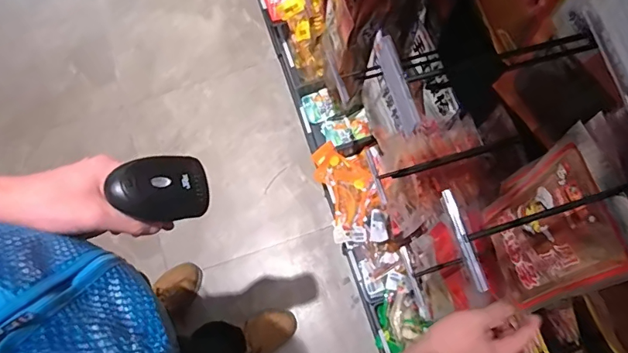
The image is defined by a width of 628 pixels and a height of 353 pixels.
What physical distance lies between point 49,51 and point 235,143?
29.73 inches

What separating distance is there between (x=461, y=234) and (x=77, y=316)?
1.045 feet

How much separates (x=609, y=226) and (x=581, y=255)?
2.50 inches

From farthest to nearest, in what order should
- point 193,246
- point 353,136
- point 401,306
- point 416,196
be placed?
point 193,246
point 353,136
point 401,306
point 416,196

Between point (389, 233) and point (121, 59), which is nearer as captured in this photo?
point (389, 233)

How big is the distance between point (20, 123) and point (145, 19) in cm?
54.6

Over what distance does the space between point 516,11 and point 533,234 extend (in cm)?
36.0

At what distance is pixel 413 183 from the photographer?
0.864 metres

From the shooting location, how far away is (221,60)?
1.641 m

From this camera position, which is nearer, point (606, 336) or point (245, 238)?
point (606, 336)

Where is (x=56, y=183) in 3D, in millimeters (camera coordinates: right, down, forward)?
(-227, 7, 427)

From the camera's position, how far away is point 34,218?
1.341 feet

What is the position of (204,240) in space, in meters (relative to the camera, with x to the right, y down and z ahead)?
(-0.346, 0.203, 1.489)

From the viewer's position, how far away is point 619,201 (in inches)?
18.89

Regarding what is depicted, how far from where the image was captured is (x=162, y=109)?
1589 millimetres

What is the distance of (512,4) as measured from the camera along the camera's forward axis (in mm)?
732

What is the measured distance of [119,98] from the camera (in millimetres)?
1615

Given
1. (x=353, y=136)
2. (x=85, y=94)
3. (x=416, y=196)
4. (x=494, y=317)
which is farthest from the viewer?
(x=85, y=94)

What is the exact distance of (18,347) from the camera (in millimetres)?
267

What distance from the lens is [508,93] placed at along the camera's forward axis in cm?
78.5

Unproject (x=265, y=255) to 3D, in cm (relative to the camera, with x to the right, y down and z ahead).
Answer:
(-14.9, 24.6, 144.1)

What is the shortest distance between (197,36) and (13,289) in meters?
1.514

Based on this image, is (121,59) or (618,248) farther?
(121,59)
